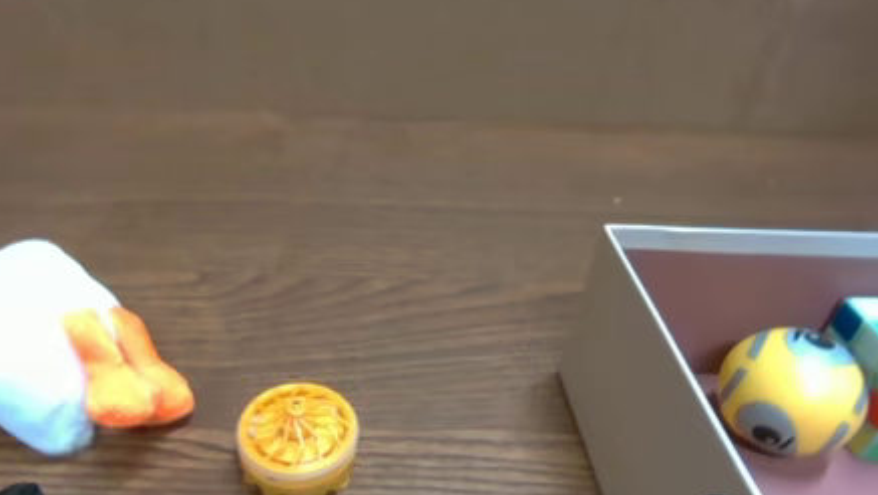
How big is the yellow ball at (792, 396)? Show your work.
Actual size ≈ 5.6 cm
Opposite edges: (792, 328), (792, 455)
Size in pixels = 455 − 328 = 127 px
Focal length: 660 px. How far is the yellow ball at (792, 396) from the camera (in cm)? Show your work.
Depth = focal length × actual size / size in pixels = 660 × 5.6 / 127 = 29.1 cm
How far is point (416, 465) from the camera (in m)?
0.294
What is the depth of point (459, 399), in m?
0.327
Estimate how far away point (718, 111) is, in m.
0.607
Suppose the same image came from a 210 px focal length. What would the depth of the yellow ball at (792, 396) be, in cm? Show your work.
Depth = focal length × actual size / size in pixels = 210 × 5.6 / 127 = 9.3 cm
